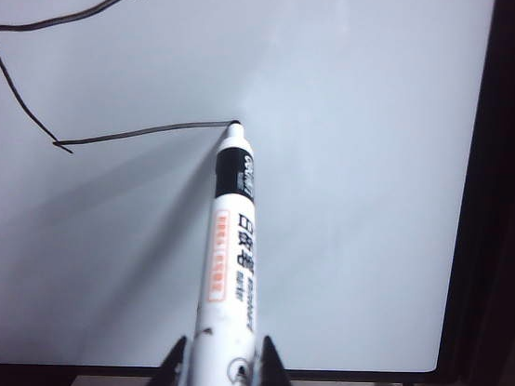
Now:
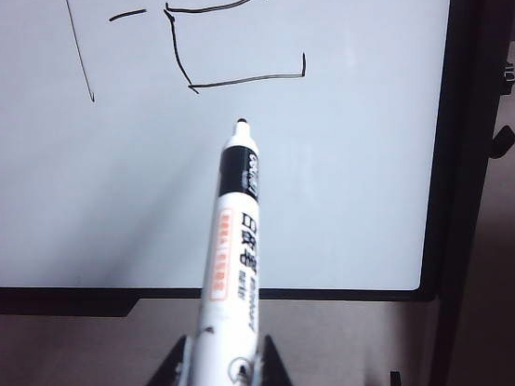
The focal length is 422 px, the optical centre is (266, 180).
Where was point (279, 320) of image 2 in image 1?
hidden
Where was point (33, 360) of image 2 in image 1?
hidden
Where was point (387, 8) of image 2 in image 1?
[372, 7]
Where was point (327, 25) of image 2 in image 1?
[264, 42]
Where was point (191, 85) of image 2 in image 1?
[55, 141]
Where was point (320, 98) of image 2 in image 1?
[268, 154]
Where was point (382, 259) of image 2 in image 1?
[383, 341]
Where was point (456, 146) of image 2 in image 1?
[497, 222]
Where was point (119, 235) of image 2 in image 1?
[26, 318]
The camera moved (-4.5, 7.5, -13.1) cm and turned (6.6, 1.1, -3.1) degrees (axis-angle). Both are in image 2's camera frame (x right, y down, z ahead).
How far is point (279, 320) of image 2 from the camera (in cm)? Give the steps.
In image 1: hidden, so can't triangulate
Estimated depth ≈ 127.7 cm
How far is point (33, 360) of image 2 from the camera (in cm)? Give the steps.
In image 1: hidden, so can't triangulate
Estimated depth ≈ 128.5 cm
